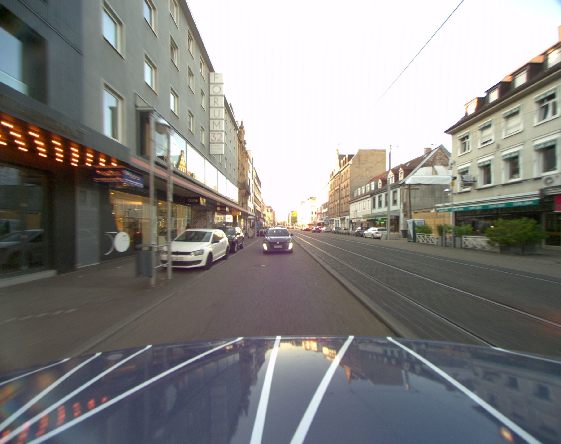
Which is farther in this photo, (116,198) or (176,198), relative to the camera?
(176,198)

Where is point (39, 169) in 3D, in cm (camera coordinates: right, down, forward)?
(-662, -143, 593)

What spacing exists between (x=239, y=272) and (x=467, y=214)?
835 inches

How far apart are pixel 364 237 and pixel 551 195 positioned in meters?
19.3

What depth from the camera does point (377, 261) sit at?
9.51 meters

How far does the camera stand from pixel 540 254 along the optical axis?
40.4ft

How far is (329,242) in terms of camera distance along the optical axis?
1912 centimetres

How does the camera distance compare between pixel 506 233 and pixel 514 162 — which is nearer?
pixel 506 233

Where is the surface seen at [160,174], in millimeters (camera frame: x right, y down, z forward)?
(-4838, -1907, 8730)

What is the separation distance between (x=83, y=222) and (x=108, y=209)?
3.94 feet

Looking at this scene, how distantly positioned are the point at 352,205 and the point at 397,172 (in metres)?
17.5

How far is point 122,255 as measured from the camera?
8.97 metres

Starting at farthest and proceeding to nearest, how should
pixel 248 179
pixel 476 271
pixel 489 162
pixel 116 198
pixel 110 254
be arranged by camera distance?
pixel 248 179
pixel 489 162
pixel 116 198
pixel 110 254
pixel 476 271

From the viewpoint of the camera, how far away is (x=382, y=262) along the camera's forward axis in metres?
9.19

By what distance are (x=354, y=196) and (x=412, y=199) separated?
21.3 metres

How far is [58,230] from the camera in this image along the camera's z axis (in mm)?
6398

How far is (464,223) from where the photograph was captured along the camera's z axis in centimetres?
1954

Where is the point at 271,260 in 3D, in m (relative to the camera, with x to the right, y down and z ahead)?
(-0.41, 1.88, 10.35)

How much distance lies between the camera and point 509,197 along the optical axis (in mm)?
13919

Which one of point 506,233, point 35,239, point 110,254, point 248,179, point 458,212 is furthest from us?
point 248,179

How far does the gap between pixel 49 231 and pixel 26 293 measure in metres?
1.91

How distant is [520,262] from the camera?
10.2 metres

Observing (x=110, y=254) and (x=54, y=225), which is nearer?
(x=54, y=225)
